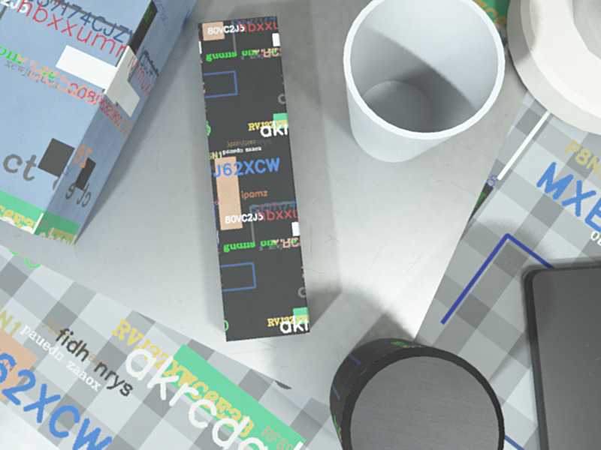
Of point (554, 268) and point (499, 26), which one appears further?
point (499, 26)

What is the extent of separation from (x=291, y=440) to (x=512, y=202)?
0.200m

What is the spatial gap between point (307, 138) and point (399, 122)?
58 mm

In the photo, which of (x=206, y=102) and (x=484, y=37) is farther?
(x=206, y=102)

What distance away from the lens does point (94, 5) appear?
0.374 metres

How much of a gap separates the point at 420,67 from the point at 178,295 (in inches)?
7.90

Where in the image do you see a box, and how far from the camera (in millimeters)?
[252,180], 391 millimeters

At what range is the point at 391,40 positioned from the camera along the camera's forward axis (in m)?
0.382

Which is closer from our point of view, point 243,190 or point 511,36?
point 243,190

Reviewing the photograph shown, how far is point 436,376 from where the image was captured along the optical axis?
30.8 centimetres

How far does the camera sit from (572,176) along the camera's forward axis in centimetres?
43.5

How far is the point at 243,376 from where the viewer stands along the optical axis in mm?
418

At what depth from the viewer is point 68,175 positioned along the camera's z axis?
14.56 inches

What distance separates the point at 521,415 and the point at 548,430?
0.018 m

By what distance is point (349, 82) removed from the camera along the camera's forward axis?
330 mm

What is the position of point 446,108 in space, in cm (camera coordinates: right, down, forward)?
(8.6, -6.9, 40.6)

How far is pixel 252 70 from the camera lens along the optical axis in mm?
399

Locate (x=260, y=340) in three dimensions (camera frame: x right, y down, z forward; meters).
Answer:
(-0.024, 0.071, 0.418)
